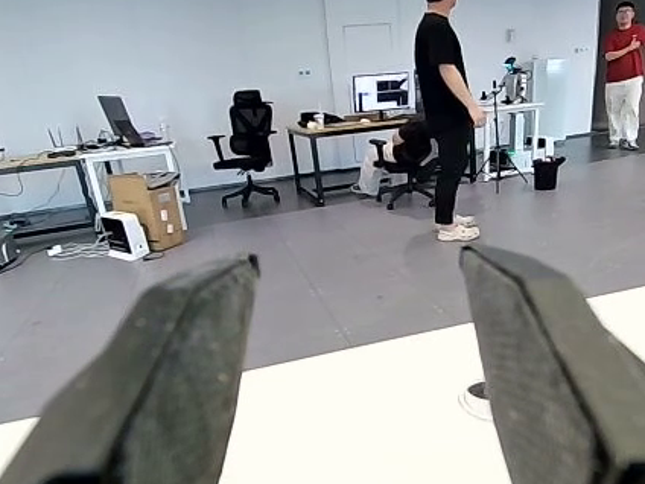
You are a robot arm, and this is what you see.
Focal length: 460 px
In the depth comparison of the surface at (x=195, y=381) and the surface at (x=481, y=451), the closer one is the surface at (x=195, y=381).
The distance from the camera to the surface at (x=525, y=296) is 6.9 centimeters.
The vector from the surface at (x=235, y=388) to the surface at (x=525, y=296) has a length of 5.4 centimeters.
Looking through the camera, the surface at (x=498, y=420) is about 8.3 centimeters away.
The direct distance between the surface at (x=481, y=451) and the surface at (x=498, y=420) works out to 27.5 centimeters.
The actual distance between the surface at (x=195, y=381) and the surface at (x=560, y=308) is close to 5.5 centimeters.
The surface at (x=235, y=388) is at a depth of 8.7 centimeters.
